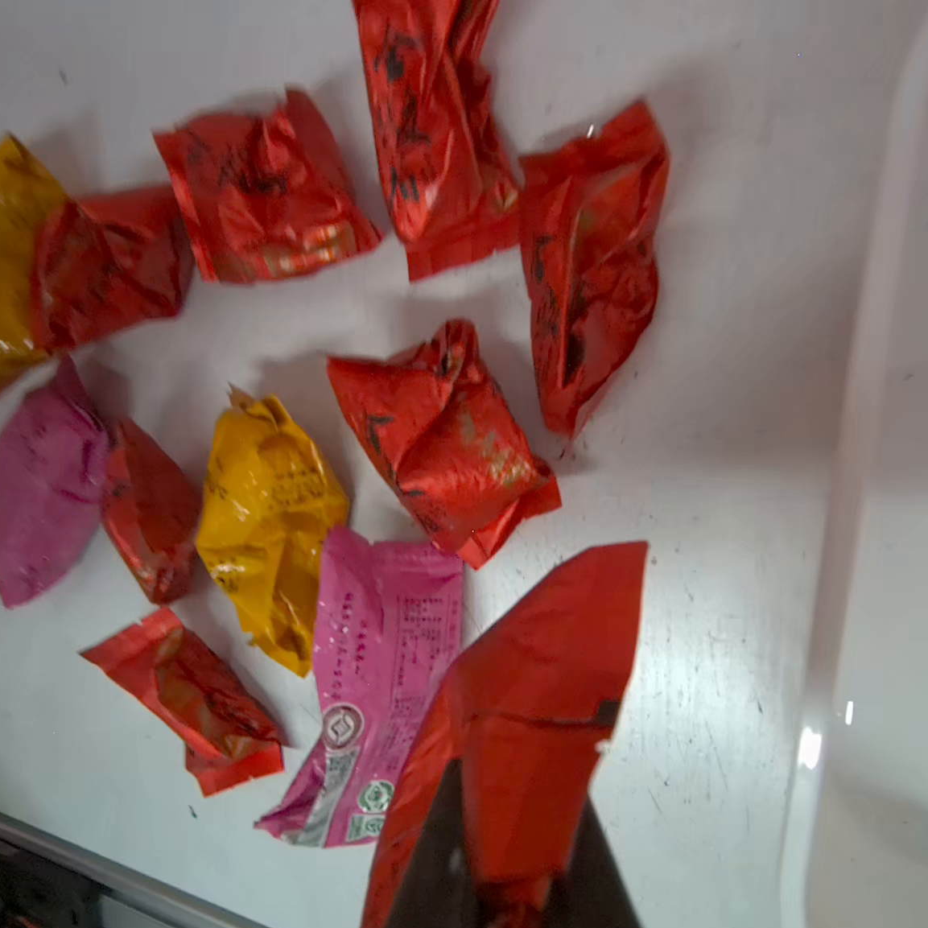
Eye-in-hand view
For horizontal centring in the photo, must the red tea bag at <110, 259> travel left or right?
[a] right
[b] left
[a] right
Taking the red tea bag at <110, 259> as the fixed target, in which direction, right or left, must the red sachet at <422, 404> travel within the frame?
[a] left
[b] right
[a] left
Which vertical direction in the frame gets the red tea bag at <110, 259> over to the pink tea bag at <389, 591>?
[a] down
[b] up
[a] down
